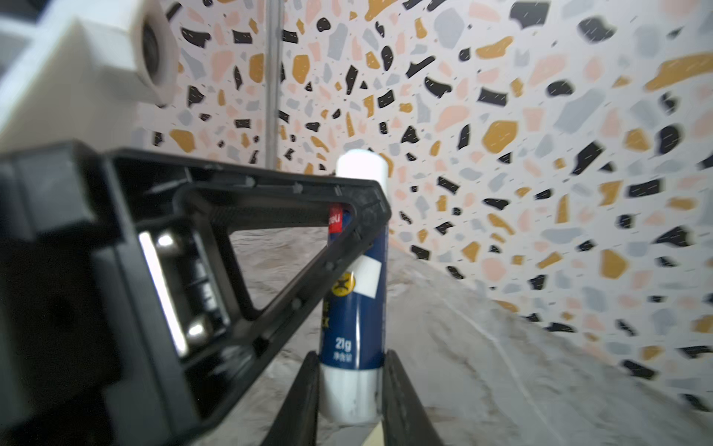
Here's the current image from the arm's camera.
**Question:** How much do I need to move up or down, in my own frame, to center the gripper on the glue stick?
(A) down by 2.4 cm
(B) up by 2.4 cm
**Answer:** B

